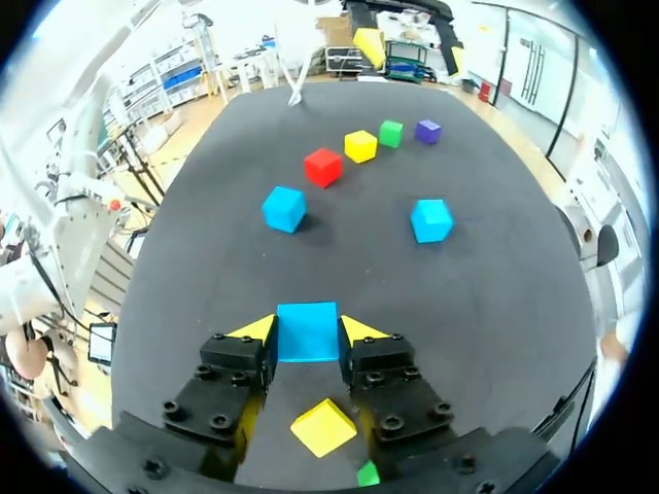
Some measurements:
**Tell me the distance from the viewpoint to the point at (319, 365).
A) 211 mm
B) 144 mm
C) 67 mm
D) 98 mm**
B) 144 mm

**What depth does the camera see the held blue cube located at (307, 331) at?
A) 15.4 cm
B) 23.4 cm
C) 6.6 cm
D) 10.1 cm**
D) 10.1 cm

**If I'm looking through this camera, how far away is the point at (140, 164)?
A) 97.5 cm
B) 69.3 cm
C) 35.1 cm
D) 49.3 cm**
A) 97.5 cm

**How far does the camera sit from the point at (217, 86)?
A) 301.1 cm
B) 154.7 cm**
A) 301.1 cm

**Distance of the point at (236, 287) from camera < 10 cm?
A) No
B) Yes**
A) No

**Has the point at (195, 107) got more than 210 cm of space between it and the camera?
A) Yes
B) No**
A) Yes

